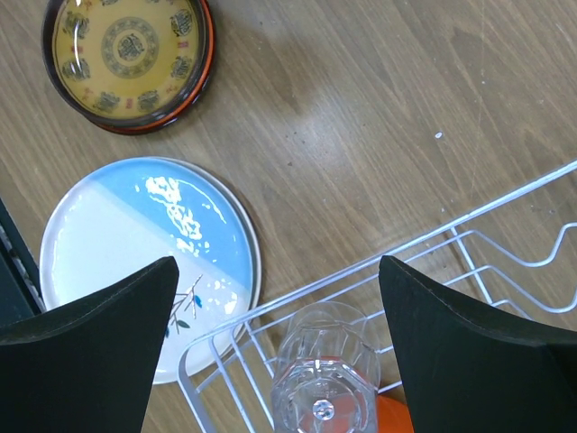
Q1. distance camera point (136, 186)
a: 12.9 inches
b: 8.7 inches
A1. a

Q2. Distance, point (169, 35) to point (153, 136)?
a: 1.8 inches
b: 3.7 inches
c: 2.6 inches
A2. b

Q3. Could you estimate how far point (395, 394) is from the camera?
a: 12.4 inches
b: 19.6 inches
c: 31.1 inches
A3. a

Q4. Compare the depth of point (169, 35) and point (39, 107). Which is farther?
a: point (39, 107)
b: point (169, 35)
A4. a

